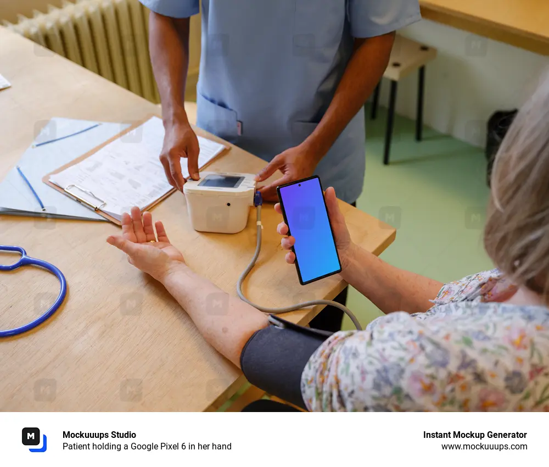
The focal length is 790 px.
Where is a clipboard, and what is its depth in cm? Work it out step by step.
Position in the image: (101, 203)
Opposite edges: (58, 191), (224, 142)
Apparent span = √((224 - 58)² + (191 - 142)²) = 173 px
True span ≈ 29.8 cm
Distance from the camera = focal length · true span / apparent span = 790 · 29.8 / 173 = 136.1 cm
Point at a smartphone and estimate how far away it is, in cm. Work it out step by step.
Position in the image: (309, 229)
Opposite edges: (297, 180), (320, 278)
Apparent span = √((320 - 297)² + (278 - 180)²) = 101 px
True span ≈ 15.5 cm
Distance from the camera = focal length · true span / apparent span = 790 · 15.5 / 101 = 121.2 cm
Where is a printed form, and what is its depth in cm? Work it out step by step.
Position in the image: (127, 170)
Opposite edges: (62, 188), (222, 145)
Apparent span = √((222 - 62)² + (188 - 145)²) = 166 px
True span ≈ 29.3 cm
Distance from the camera = focal length · true span / apparent span = 790 · 29.3 / 166 = 139.4 cm
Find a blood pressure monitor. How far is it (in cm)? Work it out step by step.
Position in the image: (219, 201)
Opposite edges: (188, 210), (255, 191)
Apparent span = √((255 - 188)² + (210 - 191)²) = 70 px
True span ≈ 11.2 cm
Distance from the camera = focal length · true span / apparent span = 790 · 11.2 / 70 = 126.4 cm
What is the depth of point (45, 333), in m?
1.15
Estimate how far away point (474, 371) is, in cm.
95.6
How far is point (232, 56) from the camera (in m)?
1.44
